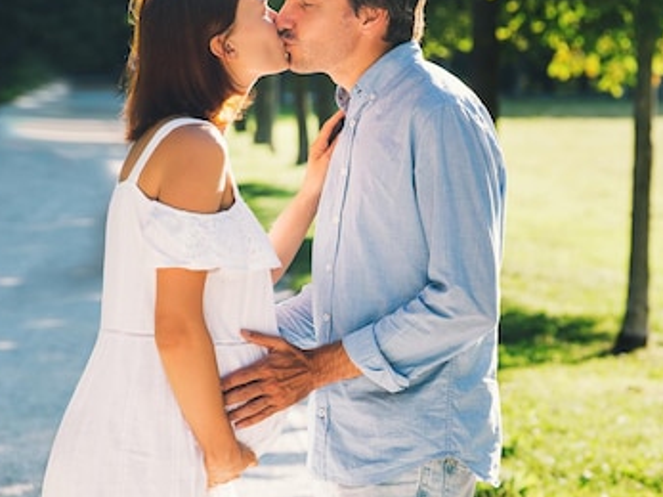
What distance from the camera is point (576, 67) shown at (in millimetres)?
10883

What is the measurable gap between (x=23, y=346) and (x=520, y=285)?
5.49m

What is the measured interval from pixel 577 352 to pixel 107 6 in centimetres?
5191

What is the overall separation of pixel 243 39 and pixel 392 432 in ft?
2.73

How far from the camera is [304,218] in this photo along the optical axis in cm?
331

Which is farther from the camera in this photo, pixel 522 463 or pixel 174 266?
pixel 522 463

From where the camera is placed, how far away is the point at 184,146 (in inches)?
107

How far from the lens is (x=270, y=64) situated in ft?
9.16

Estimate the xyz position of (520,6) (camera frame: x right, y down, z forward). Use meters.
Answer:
(1.33, -1.70, 9.85)

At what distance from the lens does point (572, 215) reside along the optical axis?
65.4 feet

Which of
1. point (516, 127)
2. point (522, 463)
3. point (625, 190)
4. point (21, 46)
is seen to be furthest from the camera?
point (21, 46)

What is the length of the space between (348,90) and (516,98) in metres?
60.6

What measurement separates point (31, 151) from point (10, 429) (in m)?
19.5

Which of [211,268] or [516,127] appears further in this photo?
[516,127]

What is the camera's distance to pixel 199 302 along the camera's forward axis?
8.96 feet

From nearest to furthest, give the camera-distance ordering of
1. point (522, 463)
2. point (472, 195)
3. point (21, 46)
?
point (472, 195) → point (522, 463) → point (21, 46)

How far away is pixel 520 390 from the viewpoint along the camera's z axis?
27.3ft

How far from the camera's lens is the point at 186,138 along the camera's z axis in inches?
107

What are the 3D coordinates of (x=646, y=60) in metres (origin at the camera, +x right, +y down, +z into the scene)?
(2.21, -1.32, 9.80)

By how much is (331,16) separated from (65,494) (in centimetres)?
110

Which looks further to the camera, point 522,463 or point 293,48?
point 522,463

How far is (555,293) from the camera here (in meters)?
12.7

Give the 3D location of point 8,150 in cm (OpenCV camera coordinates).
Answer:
(-607, -185, 2648)
